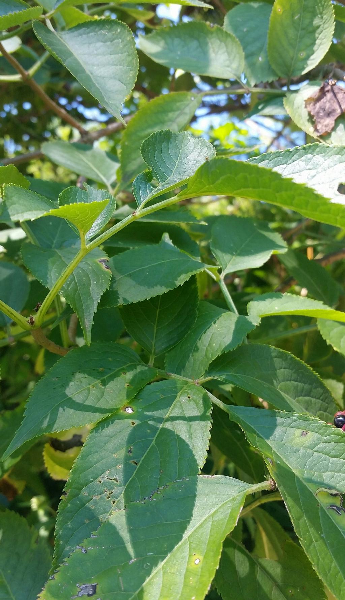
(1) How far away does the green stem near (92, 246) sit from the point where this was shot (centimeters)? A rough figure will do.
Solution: It's roughly 32 centimetres from the lens.
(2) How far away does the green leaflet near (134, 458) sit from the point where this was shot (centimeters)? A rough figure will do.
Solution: It's roughly 31 centimetres from the lens.
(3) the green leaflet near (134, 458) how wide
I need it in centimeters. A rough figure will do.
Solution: roughly 4 centimetres
